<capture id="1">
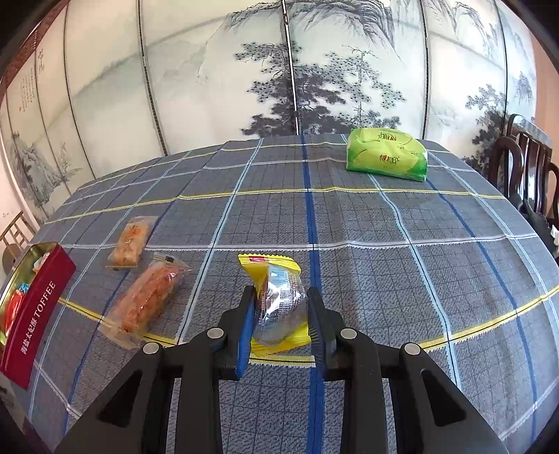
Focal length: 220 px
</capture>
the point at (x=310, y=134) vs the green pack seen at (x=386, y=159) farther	The point at (x=310, y=134).
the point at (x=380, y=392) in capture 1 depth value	45 mm.
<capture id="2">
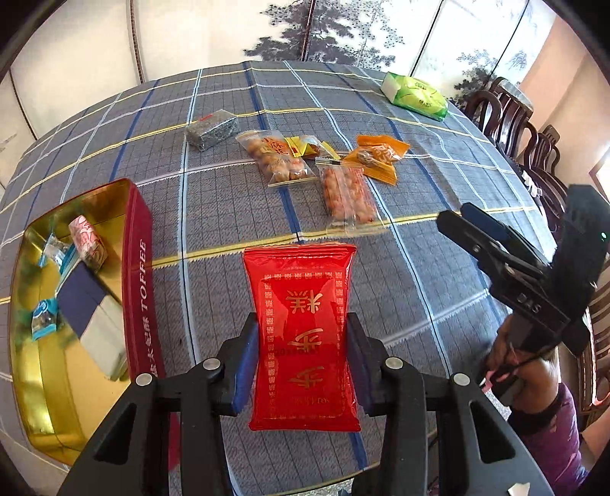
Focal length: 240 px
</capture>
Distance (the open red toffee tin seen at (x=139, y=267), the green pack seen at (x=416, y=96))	526 mm.
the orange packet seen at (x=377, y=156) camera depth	247 mm.
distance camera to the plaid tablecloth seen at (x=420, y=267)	216 mm.
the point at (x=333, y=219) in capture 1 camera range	234 mm.
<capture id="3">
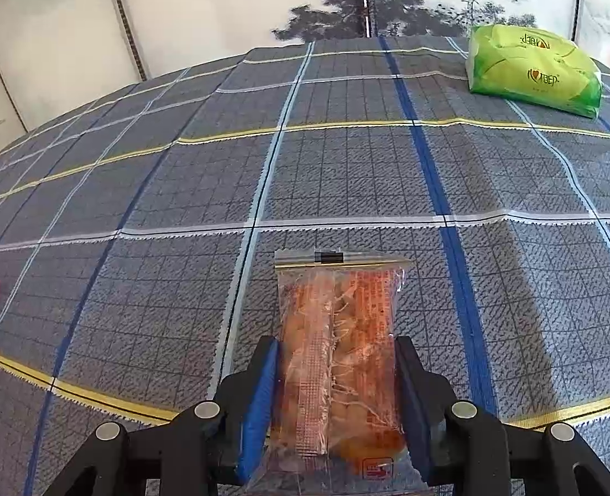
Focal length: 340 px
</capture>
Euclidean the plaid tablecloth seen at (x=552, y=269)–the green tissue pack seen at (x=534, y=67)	208 mm.
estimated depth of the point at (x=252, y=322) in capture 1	92 mm.
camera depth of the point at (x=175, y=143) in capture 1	668 mm.
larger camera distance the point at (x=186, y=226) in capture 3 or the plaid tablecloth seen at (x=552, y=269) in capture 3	The point at (x=186, y=226) in capture 3.
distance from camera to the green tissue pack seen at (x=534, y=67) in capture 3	219 mm.
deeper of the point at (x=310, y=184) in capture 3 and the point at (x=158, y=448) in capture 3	The point at (x=310, y=184) in capture 3.
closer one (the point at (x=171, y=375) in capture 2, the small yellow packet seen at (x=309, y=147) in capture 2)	The point at (x=171, y=375) in capture 2.
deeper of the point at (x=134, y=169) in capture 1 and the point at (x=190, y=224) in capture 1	The point at (x=134, y=169) in capture 1.
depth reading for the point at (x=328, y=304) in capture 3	119 mm.
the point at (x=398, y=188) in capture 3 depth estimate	191 mm.
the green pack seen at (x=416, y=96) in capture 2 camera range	348 mm.
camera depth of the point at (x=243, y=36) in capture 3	574 mm.
